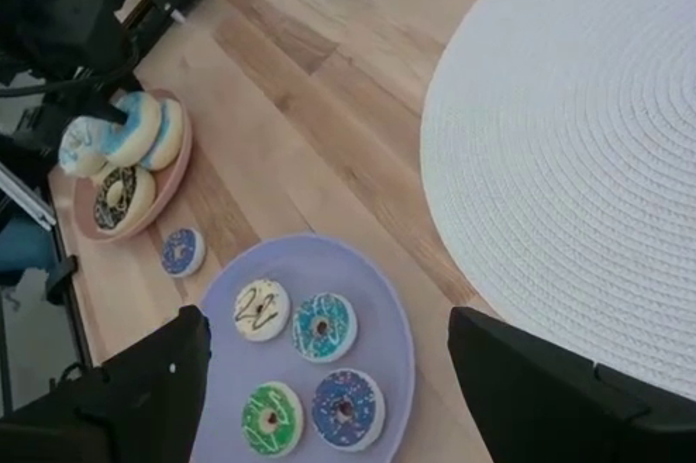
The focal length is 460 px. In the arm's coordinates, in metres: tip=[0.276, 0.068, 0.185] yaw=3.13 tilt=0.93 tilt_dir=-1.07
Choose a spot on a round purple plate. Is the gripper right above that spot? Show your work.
Round purple plate: at (309, 262)
Spot straight below the gripper: (497, 393)
Gap right in the picture ≈ -0.117 m
Gap up in the picture ≈ 0.102 m
Picture right, in the arm's axes = (cos(yaw), sin(yaw)) = (cos(3.13), sin(3.13)) = (-1.000, 0.012)
Picture up, in the arm's axes = (-sin(yaw), cos(yaw)) = (-0.012, -1.000)
Move = gap right × picture right + gap up × picture up = -0.117 × (-1.000, 0.012) + 0.102 × (-0.012, -1.000) = (0.116, -0.103) m
New position = tip + move = (0.276, 0.068) + (0.116, -0.103) = (0.392, -0.035) m
Length of the move = √(0.116² + (-0.103)²) = 0.155 m
Lined up (within 0.02 m)? 0.155 ≥ 0.02, so no
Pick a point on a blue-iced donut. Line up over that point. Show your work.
Blue-iced donut: at (350, 403)
Spot straight below the gripper: (497, 393)
Gap right in the picture ≈ -0.086 m
Gap up in the picture ≈ -0.003 m
Picture right, in the arm's axes = (cos(yaw), sin(yaw)) = (cos(3.13), sin(3.13)) = (-1.000, 0.012)
Picture up, in the arm's axes = (-sin(yaw), cos(yaw)) = (-0.012, -1.000)
Move = gap right × picture right + gap up × picture up = -0.086 × (-1.000, 0.012) + (-0.003) × (-0.012, -1.000) = (0.086, 0.002) m
New position = tip + move = (0.276, 0.068) + (0.086, 0.002) = (0.362, 0.070) m
Length of the move = √(0.086² + 0.002²) = 0.086 m
Lined up to begin with (within 0.02 m)? 0.086 ≥ 0.02, so no
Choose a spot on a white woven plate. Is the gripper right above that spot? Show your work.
White woven plate: at (578, 131)
Spot straight below the gripper: (497, 393)
Gap right in the picture ≈ 0.074 m
Gap up in the picture ≈ 0.150 m
Picture right, in the arm's axes = (cos(yaw), sin(yaw)) = (cos(3.13), sin(3.13)) = (-1.000, 0.012)
Picture up, in the arm's axes = (-sin(yaw), cos(yaw)) = (-0.012, -1.000)
Move = gap right × picture right + gap up × picture up = 0.074 × (-1.000, 0.012) + 0.150 × (-0.012, -1.000) = (-0.076, -0.149) m
New position = tip + move = (0.276, 0.068) + (-0.076, -0.149) = (0.200, -0.081) m
Length of the move = √((-0.076)² + (-0.149)²) = 0.167 m
Lined up (within 0.02 m)? 0.167 ≥ 0.02, so no
